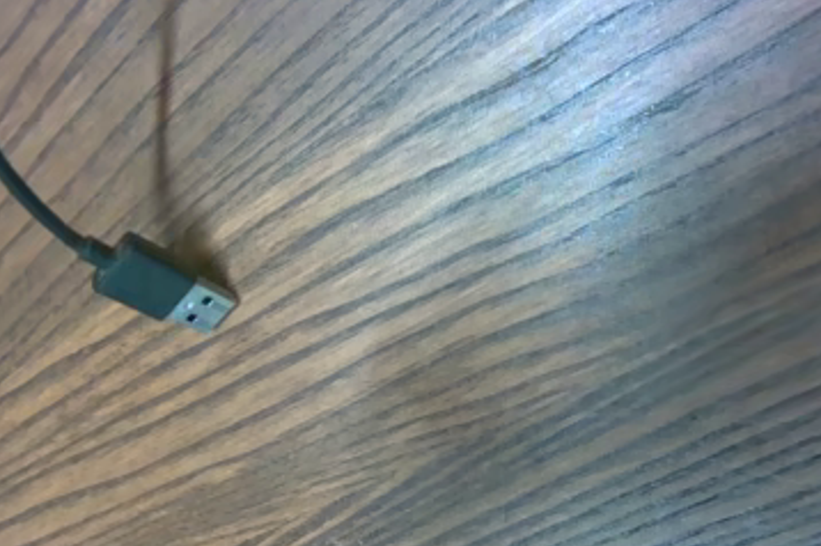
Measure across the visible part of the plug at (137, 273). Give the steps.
Real span ≈ 3.6 cm
Edge pixels: (82, 246), (226, 318)
Span in pixels = √((226 - 82)² + (318 - 246)²) = 161 px
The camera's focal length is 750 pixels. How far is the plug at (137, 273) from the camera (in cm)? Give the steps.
Distance from the camera = focal length × real span / span in pixels = 750 × 3.6 / 161 = 16.8 cm
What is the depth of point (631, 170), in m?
0.138
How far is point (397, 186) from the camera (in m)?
0.156
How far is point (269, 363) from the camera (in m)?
0.181
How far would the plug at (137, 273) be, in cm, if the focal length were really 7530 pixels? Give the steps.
Distance from the camera = focal length × real span / span in pixels = 7530 × 3.6 / 161 = 168.4 cm
